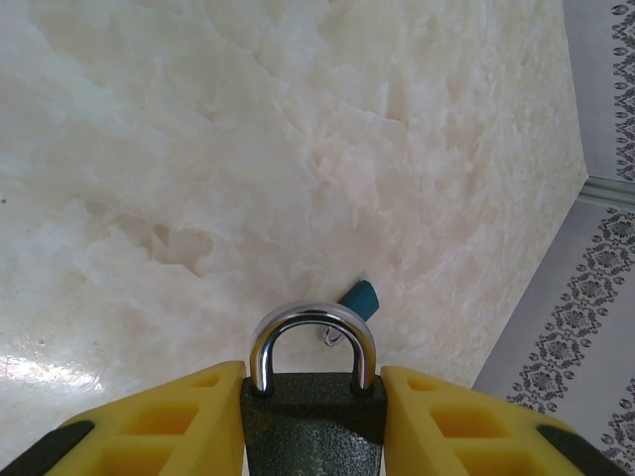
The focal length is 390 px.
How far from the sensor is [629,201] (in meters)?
0.672

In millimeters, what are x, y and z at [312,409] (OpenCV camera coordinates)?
(0, 36, 83)

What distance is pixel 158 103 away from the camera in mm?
196

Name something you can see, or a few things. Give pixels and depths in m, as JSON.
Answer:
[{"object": "closed silver shackle", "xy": [266, 347], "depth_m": 0.084}, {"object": "dark padlock", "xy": [313, 421], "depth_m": 0.084}]

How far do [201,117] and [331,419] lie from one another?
17.9 centimetres

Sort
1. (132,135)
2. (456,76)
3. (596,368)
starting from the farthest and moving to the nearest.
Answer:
(596,368), (456,76), (132,135)

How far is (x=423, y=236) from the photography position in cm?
39.5

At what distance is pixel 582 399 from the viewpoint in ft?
1.996

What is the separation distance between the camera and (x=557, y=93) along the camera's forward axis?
48.9 centimetres

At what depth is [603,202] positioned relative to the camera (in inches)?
27.59

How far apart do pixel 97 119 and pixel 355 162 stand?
0.179 meters

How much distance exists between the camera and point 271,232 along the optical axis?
0.269 meters

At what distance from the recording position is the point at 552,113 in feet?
1.639

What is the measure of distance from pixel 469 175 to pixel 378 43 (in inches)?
7.83

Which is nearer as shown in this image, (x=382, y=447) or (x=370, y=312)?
(x=382, y=447)

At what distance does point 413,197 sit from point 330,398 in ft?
0.988

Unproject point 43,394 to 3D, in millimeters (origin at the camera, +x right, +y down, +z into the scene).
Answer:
(-143, 82, 206)

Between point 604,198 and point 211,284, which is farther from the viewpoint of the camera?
point 604,198
